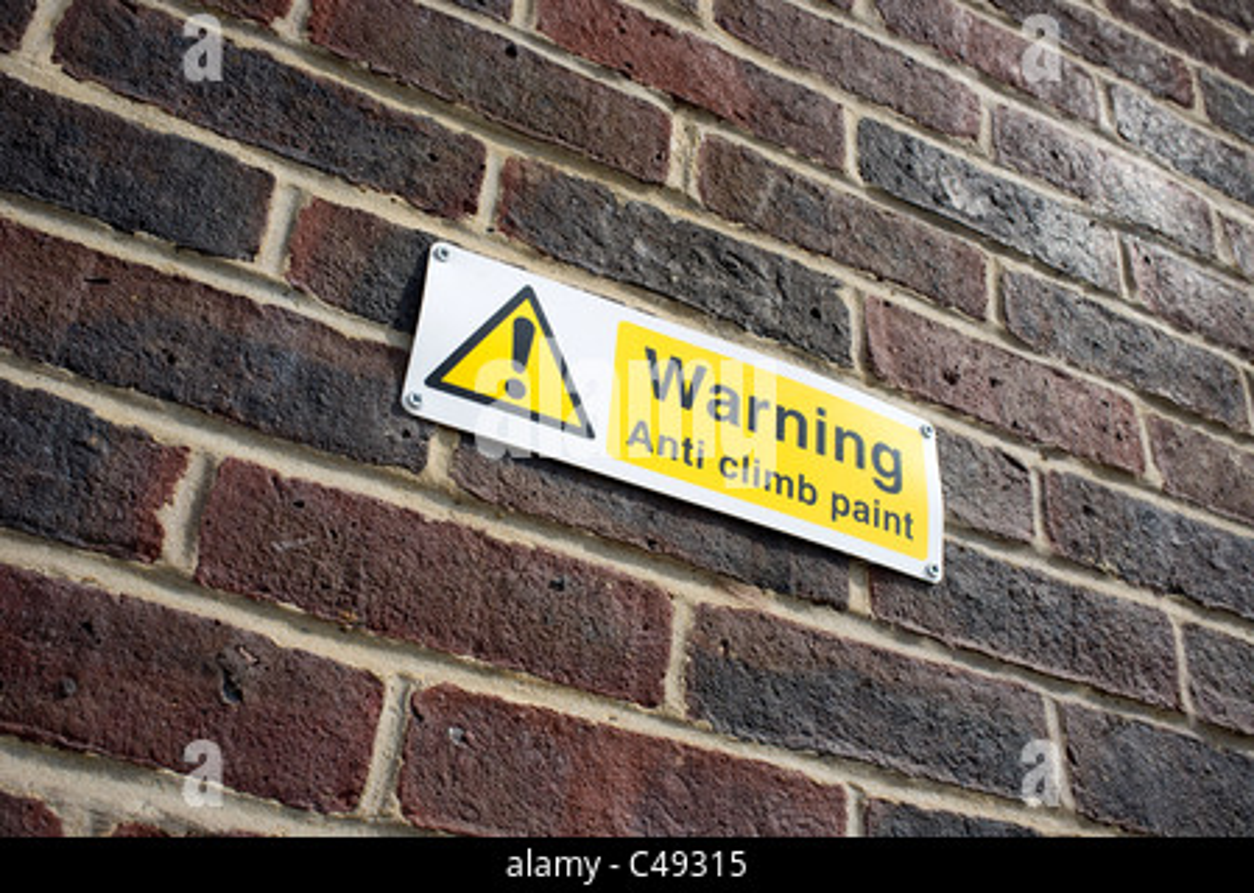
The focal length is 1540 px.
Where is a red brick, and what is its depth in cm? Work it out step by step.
Location: (431, 584)
Endpoints: (208, 517), (666, 651)
Apparent size = √((666 − 208)² + (651 − 517)²) = 477 px
Actual size ≈ 21.7 cm
Depth = focal length × actual size ÷ apparent size = 1540 × 21.7 ÷ 477 = 70.1 cm
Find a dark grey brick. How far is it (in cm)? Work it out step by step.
Location: (858, 701)
Endpoints: (691, 659), (1045, 735)
Apparent size = √((1045 − 691)² + (735 − 659)²) = 362 px
Actual size ≈ 18.0 cm
Depth = focal length × actual size ÷ apparent size = 1540 × 18.0 ÷ 362 = 76.6 cm
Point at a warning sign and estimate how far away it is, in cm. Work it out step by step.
Location: (674, 414)
Endpoints: (423, 319), (942, 509)
Apparent size = √((942 − 423)² + (509 − 319)²) = 553 px
Actual size ≈ 27.6 cm
Depth = focal length × actual size ÷ apparent size = 1540 × 27.6 ÷ 553 = 76.9 cm
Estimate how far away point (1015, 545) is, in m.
0.85
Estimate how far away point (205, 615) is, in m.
0.66
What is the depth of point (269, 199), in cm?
72.8
